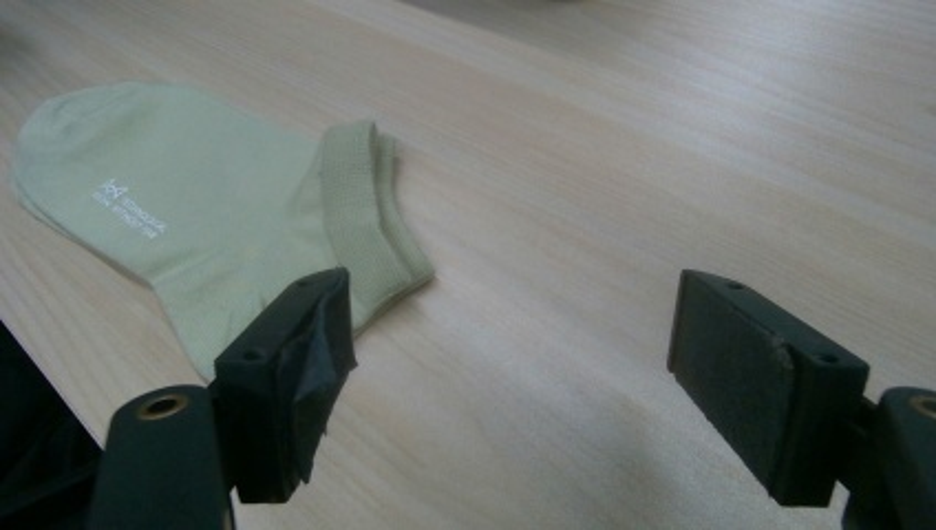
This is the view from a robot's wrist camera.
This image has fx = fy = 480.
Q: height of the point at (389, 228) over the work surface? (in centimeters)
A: 0.0cm
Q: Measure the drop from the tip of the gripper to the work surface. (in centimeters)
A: 3.5cm
